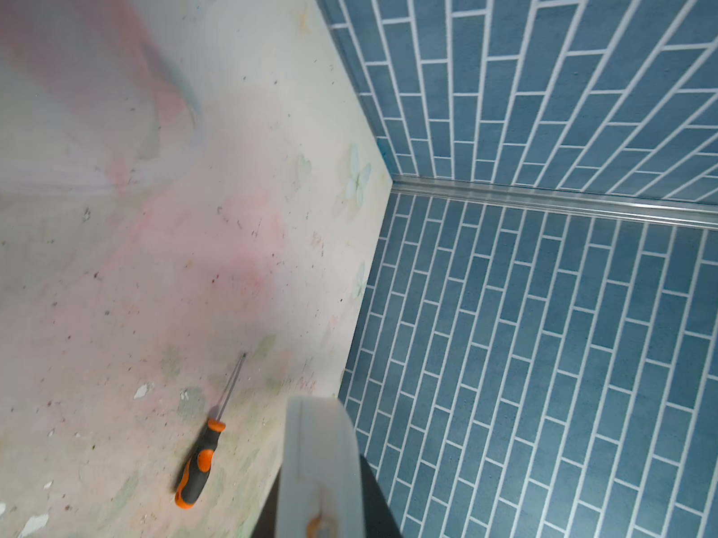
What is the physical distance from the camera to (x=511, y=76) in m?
0.440

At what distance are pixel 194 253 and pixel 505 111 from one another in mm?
488

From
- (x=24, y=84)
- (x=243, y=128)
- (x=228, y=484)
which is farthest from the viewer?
(x=228, y=484)

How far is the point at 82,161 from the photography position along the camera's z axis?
16.6 cm

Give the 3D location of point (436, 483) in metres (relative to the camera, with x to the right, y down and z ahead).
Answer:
(0.174, 0.461, 0.684)

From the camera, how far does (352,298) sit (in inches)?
26.48

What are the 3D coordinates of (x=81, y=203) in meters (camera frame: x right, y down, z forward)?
(-0.170, -0.038, 0.168)

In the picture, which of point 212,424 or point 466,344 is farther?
point 466,344

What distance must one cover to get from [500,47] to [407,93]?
0.473 feet

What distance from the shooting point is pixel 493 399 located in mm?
685

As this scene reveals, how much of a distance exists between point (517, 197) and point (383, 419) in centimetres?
57.4

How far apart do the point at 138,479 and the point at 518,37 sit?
576 millimetres

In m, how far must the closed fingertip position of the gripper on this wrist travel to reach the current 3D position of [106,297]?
0.196

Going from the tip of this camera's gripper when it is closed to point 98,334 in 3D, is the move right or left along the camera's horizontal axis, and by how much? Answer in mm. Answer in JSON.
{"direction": "left", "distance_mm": 169}

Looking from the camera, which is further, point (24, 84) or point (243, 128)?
point (243, 128)

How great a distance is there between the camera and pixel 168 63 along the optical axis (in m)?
0.207

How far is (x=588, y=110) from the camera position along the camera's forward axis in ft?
1.540

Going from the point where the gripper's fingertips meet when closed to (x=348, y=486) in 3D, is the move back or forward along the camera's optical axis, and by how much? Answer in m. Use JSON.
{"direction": "back", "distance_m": 0.027}

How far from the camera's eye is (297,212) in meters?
0.396

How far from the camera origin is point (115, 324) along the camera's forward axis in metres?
0.197

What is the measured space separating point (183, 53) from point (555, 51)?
1.301 feet

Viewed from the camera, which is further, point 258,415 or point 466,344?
point 466,344

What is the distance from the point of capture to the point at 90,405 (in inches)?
7.37

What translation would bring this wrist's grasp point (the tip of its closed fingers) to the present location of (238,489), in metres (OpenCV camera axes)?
(-0.157, 0.231, 0.295)

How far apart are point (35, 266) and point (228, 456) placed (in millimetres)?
302

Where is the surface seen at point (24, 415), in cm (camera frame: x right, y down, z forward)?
(-20.3, 8.2, 15.2)

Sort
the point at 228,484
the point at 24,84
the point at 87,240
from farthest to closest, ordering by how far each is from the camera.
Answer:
the point at 228,484
the point at 87,240
the point at 24,84
